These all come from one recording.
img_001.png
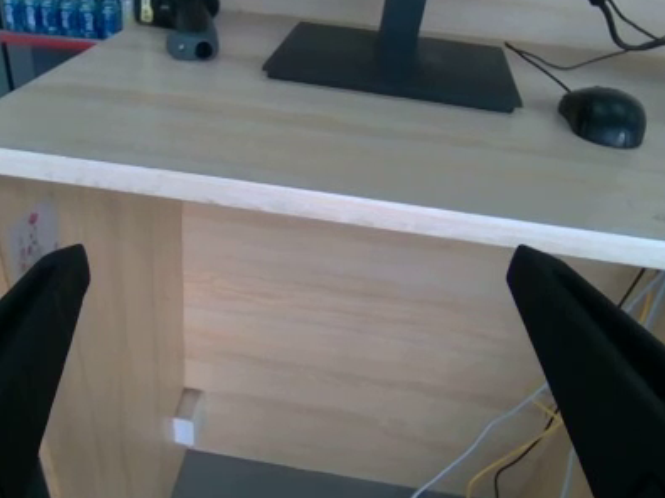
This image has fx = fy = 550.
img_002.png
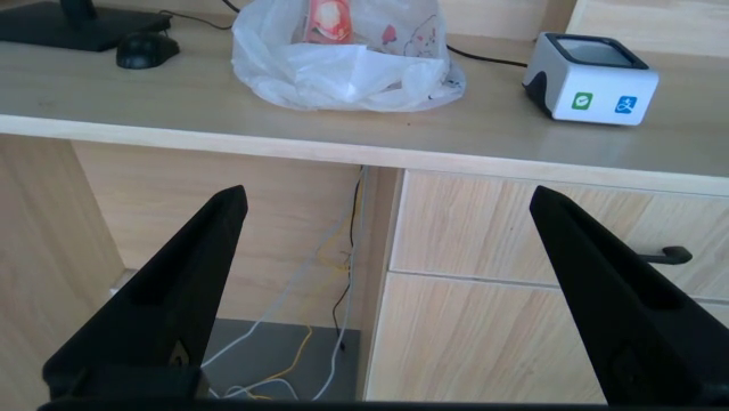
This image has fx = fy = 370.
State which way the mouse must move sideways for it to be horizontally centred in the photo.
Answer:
Right
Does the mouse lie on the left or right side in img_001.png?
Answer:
Right
